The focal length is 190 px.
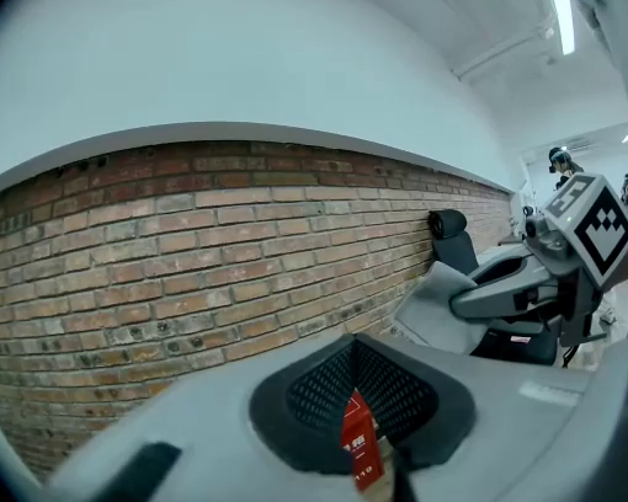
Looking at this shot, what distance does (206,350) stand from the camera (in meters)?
0.508

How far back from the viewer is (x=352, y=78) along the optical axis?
58.2 centimetres

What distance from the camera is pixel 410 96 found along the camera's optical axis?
0.729 metres

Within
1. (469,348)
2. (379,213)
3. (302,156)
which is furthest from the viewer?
(379,213)

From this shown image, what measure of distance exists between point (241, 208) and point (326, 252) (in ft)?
1.070

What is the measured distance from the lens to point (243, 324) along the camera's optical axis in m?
0.558

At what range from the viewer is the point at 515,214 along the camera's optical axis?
1892mm

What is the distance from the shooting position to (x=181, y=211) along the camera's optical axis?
1.665 feet

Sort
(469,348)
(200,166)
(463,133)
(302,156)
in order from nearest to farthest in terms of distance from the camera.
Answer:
(469,348)
(200,166)
(302,156)
(463,133)

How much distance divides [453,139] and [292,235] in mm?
1221

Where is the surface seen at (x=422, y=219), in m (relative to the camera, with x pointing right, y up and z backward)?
(0.601, 0.177, -0.910)

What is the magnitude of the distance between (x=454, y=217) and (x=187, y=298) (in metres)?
1.229

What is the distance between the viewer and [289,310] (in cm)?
61.5

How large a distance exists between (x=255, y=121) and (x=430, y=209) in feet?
3.258

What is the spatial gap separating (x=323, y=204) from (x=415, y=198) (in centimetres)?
57.1

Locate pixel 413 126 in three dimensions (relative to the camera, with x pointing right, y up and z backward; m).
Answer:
(0.461, 0.617, -0.713)

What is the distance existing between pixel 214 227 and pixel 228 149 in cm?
26.1

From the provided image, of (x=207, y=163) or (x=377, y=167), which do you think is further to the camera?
(x=377, y=167)

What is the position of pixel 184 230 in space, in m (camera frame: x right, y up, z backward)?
(-0.385, 0.057, -0.509)

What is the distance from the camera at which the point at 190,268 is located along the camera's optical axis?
0.512 meters

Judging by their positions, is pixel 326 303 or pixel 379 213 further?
pixel 379 213

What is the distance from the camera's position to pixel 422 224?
2.978 feet

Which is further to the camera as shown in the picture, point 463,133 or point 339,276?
point 463,133
